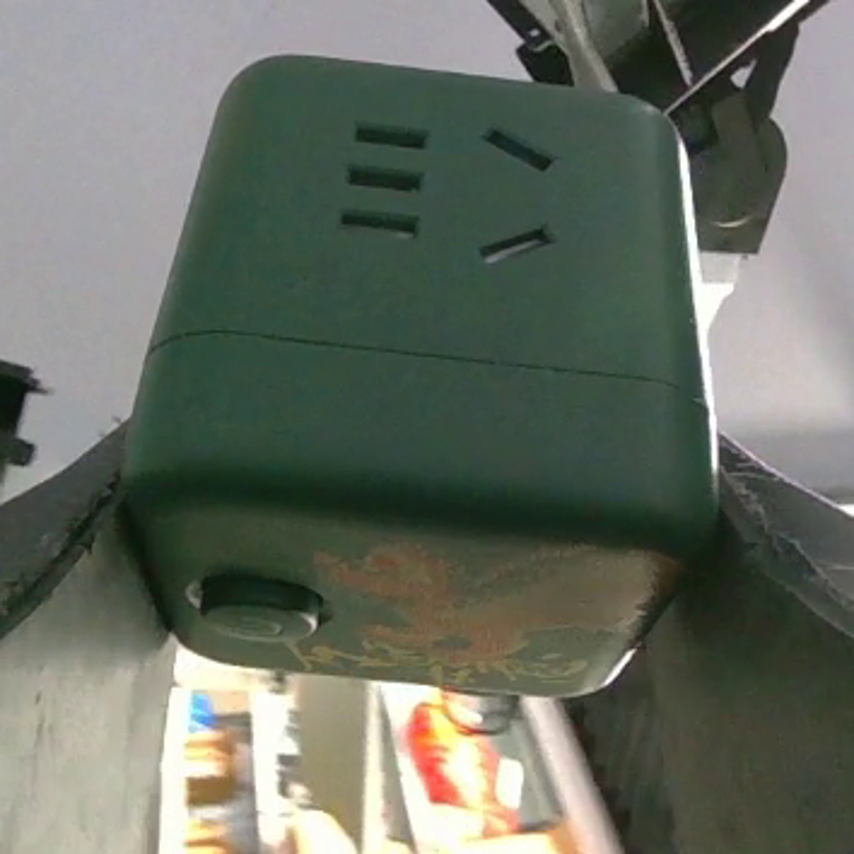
Query: I'm curious how wide the dark green plug cube near x=418, y=464 is.
Result: About 2.1 inches.
